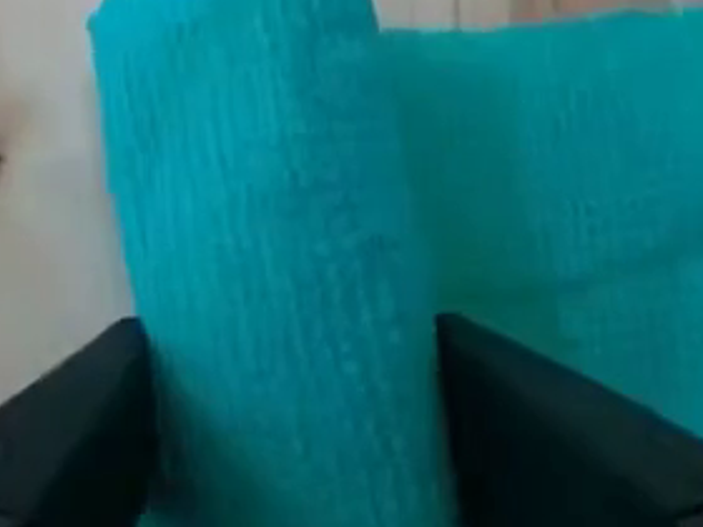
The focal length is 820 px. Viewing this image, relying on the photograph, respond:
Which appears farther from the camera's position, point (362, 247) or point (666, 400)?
point (666, 400)

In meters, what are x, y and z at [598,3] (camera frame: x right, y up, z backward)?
(0.043, 0.046, -0.150)

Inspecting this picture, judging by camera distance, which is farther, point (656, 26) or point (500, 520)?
point (656, 26)

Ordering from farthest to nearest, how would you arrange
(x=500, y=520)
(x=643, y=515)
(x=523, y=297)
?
(x=523, y=297)
(x=500, y=520)
(x=643, y=515)

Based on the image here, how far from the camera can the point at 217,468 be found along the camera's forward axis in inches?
3.68

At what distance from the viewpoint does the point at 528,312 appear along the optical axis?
0.12m

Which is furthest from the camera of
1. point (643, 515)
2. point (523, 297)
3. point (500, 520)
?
point (523, 297)

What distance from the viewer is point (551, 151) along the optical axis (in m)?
0.13

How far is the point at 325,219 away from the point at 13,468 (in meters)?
0.05

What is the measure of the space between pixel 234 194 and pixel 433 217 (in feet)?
0.12

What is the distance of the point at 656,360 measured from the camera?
0.13m

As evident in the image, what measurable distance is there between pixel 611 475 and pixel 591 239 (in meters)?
0.06

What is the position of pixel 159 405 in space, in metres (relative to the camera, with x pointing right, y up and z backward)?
(-0.023, -0.017, -0.095)

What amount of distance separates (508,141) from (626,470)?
0.07 metres

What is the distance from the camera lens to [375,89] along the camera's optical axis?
102mm

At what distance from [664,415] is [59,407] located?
0.295 feet

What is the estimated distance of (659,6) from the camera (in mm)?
154

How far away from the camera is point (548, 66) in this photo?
13.2cm

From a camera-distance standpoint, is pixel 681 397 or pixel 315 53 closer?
pixel 315 53

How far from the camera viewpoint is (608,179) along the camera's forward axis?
0.13m

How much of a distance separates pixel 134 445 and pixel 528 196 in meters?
0.07

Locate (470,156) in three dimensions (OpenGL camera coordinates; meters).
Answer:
(0.017, 0.016, -0.125)

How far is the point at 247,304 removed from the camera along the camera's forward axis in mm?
94
